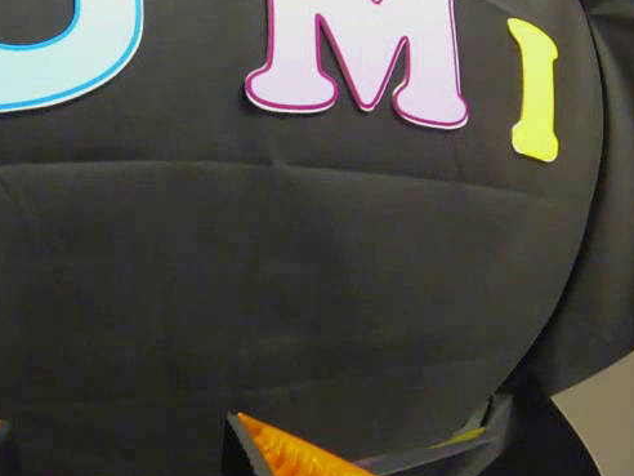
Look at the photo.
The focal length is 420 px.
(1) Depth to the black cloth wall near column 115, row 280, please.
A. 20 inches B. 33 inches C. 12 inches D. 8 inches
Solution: A
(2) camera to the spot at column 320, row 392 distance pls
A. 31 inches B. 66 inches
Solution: A
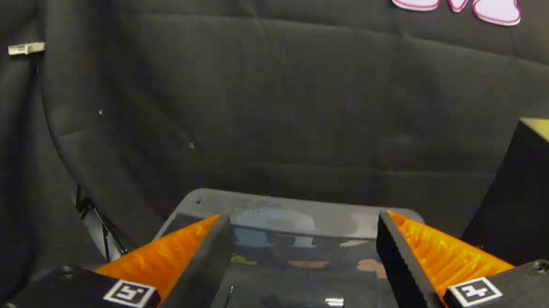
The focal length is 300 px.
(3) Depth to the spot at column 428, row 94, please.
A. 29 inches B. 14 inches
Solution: A
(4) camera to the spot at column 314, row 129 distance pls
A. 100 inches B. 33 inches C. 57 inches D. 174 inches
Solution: B
